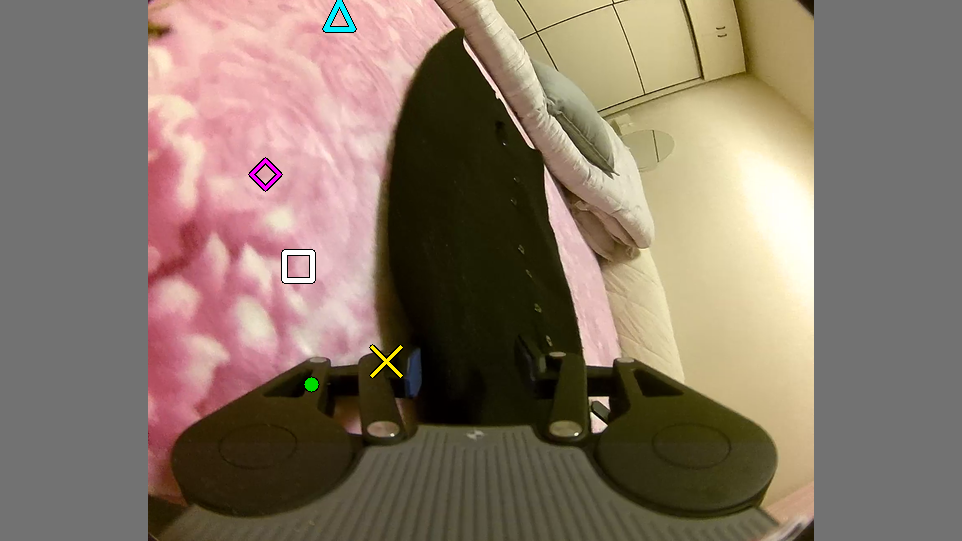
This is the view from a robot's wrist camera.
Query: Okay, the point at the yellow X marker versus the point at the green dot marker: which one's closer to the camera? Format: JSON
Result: {"value": "point at the green dot marker"}
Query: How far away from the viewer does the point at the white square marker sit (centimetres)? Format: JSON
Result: {"value_cm": 11.0}
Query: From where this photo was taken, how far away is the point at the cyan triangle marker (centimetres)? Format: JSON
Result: {"value_cm": 19.2}
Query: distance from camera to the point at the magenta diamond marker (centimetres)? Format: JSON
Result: {"value_cm": 10.4}
